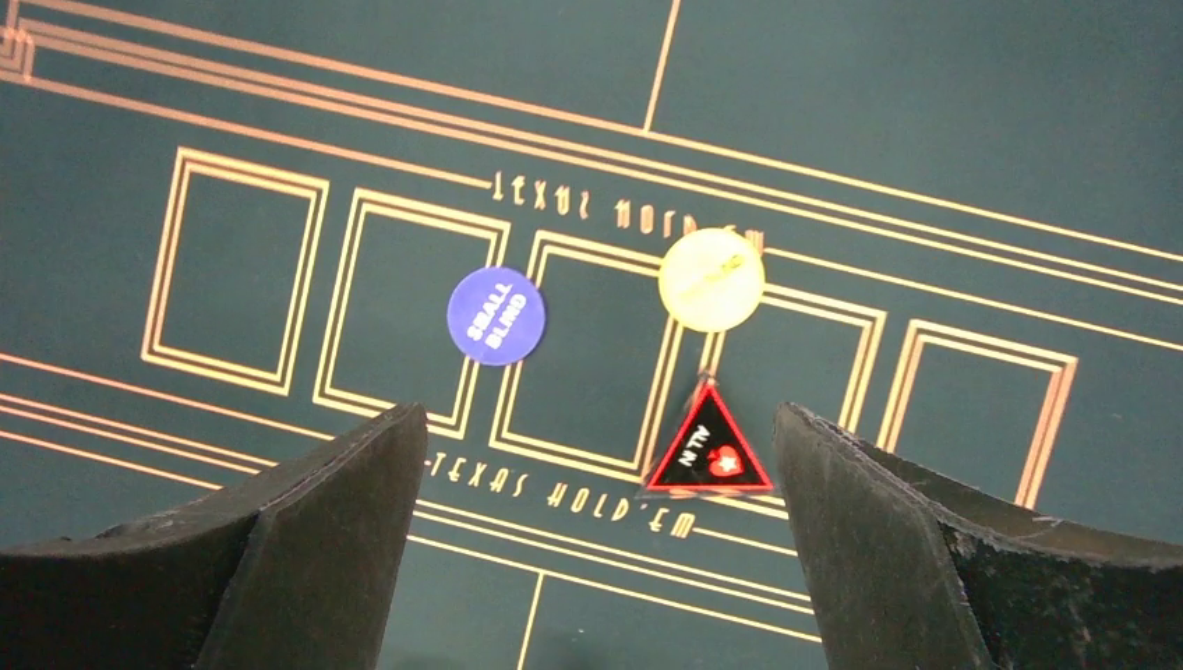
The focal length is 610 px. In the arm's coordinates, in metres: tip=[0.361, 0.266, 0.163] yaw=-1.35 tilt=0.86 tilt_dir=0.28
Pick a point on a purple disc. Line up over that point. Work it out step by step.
Purple disc: at (494, 306)
Where the gripper would land: (618, 411)
Gap right in the image ≈ -0.059 m
Gap up in the image ≈ 0.050 m
Image right, in the arm's axes = (cos(yaw), sin(yaw)) = (cos(-1.35), sin(-1.35)) = (0.219, -0.976)
Image up, in the arm's axes = (-sin(yaw), cos(yaw)) = (0.976, 0.219)
Move = gap right × image right + gap up × image up = -0.059 × (0.219, -0.976) + 0.050 × (0.976, 0.219) = (0.036, 0.069) m
New position = tip + move = (0.361, 0.266) + (0.036, 0.069) = (0.397, 0.335) m
Distance to move = √(0.036² + 0.069²) = 0.078 m
Lined up to begin with (within 0.02 m)? 0.078 ≥ 0.02, so no
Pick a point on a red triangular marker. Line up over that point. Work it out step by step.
Red triangular marker: at (707, 464)
Where the gripper would land: (618, 411)
Gap right in the image ≈ 0.042 m
Gap up in the image ≈ -0.025 m
Image right, in the arm's axes = (cos(yaw), sin(yaw)) = (cos(-1.35), sin(-1.35)) = (0.219, -0.976)
Image up, in the arm's axes = (-sin(yaw), cos(yaw)) = (0.976, 0.219)
Move = gap right × image right + gap up × image up = 0.042 × (0.219, -0.976) + (-0.025) × (0.976, 0.219) = (-0.015, -0.046) m
New position = tip + move = (0.361, 0.266) + (-0.015, -0.046) = (0.346, 0.220) m
Distance to move = √((-0.015)² + (-0.046)²) = 0.048 m
Lined up to begin with (within 0.02 m)? 0.048 ≥ 0.02, so no
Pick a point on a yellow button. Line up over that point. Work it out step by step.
Yellow button: at (712, 265)
Where the gripper would land: (618, 411)
Gap right in the image ≈ 0.044 m
Gap up in the image ≈ 0.069 m
Image right, in the arm's axes = (cos(yaw), sin(yaw)) = (cos(-1.35), sin(-1.35)) = (0.219, -0.976)
Image up, in the arm's axes = (-sin(yaw), cos(yaw)) = (0.976, 0.219)
Move = gap right × image right + gap up × image up = 0.044 × (0.219, -0.976) + 0.069 × (0.976, 0.219) = (0.077, -0.028) m
New position = tip + move = (0.361, 0.266) + (0.077, -0.028) = (0.438, 0.238) m
Distance to move = √(0.077² + (-0.028)²) = 0.082 m
Lined up to begin with (within 0.02 m)? 0.082 ≥ 0.02, so no
